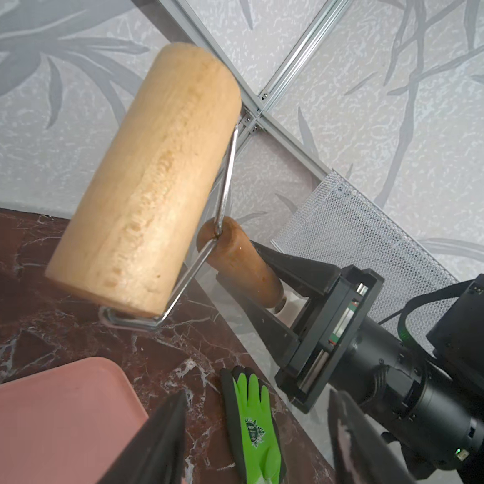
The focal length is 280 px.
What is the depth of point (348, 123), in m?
0.629
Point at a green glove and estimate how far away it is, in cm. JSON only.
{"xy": [247, 403], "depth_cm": 47.3}
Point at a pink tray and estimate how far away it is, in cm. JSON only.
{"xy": [31, 438], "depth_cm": 25.8}
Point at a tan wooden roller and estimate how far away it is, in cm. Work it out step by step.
Location: (120, 254)
Edges: (98, 303), (219, 61)
Size in the image = sqrt((219 - 98)**2 + (303 - 61)**2) = 271 px
Real size ~ 10.0 cm
Distance from the camera = focal length * real size / size in the image = 280 * 10.0 / 271 = 10.3 cm
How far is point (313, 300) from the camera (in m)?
0.206
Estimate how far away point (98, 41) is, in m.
0.412
